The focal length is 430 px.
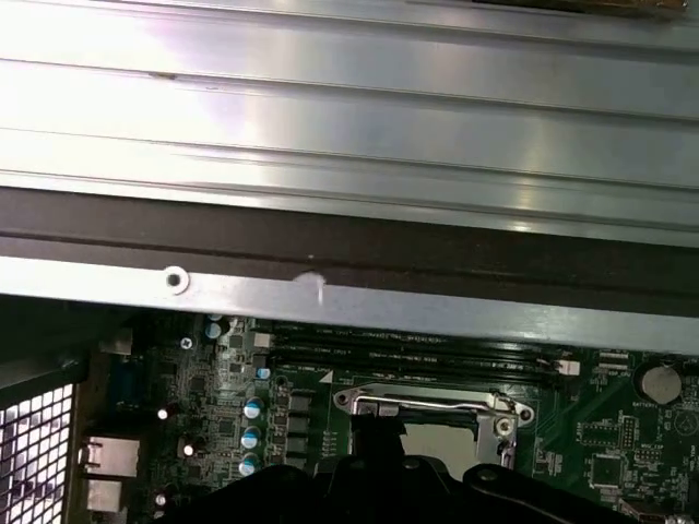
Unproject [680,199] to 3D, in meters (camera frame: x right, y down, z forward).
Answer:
(0.193, -0.040, 0.248)

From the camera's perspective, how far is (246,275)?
0.073m

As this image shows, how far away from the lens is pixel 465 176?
0.823 ft

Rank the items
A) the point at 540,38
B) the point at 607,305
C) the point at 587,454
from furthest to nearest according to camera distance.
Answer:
the point at 540,38 > the point at 587,454 > the point at 607,305

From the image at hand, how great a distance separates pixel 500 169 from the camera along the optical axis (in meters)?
0.248

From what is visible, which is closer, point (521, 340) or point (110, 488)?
point (521, 340)

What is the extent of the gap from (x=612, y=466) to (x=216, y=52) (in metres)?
0.313

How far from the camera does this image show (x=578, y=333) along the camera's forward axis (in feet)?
0.242

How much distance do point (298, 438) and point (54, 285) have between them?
165 millimetres

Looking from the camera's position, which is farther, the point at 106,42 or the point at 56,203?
the point at 106,42

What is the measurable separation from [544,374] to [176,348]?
0.188m

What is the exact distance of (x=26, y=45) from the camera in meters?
0.249

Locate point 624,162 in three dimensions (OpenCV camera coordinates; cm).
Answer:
(15.9, -6.1, 24.7)

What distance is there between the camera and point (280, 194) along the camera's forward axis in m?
0.257

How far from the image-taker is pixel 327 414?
0.725 ft

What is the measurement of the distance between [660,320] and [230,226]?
0.076 m

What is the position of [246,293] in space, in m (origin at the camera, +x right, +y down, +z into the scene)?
(-0.018, 0.004, 0.074)

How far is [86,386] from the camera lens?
191mm

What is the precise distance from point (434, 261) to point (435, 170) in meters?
0.189

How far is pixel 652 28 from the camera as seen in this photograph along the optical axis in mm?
246

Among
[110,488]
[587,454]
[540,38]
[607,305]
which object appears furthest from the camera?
[540,38]

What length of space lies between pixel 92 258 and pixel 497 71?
0.244 metres
